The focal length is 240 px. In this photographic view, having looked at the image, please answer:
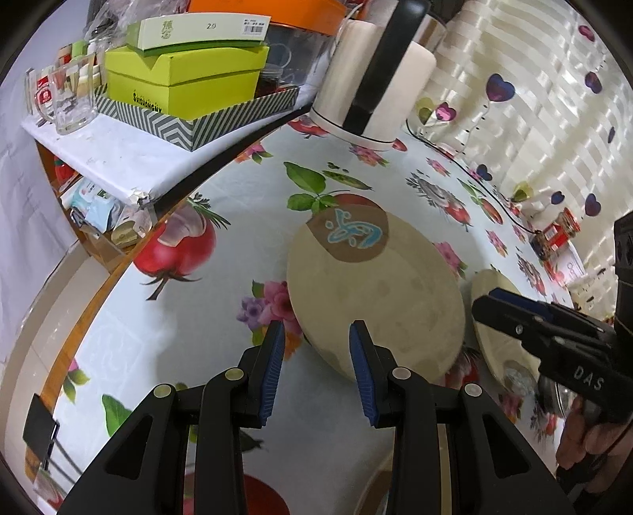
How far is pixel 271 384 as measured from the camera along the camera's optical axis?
84 mm

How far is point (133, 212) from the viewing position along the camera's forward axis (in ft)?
1.257

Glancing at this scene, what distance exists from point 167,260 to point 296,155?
0.177m

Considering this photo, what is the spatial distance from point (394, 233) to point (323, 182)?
0.089 metres

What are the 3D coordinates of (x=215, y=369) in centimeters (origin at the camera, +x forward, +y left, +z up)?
(12.0, 5.6, -5.8)

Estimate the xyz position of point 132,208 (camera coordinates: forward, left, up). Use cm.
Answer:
(17.2, 16.6, 5.2)

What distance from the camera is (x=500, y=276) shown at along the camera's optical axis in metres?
0.229

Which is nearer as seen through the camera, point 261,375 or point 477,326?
point 261,375

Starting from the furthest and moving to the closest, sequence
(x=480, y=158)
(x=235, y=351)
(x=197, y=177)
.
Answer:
(x=480, y=158) → (x=197, y=177) → (x=235, y=351)

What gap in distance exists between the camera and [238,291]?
0.150 m

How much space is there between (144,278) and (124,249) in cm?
37.9

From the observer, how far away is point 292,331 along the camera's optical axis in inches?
5.77

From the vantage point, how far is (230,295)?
5.77 inches

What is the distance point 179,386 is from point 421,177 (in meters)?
0.379

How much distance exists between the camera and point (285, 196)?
20.8 cm

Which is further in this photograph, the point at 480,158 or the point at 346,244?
the point at 480,158

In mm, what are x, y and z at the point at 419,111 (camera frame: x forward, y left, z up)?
(398, -218, 321)

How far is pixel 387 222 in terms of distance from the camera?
0.203 metres

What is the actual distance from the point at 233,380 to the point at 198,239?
117 millimetres

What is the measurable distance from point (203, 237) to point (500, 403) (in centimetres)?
30.1

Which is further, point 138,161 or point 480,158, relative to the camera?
point 480,158

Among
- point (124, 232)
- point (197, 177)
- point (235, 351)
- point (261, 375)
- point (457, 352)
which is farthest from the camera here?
point (124, 232)

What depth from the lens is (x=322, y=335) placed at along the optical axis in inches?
5.39
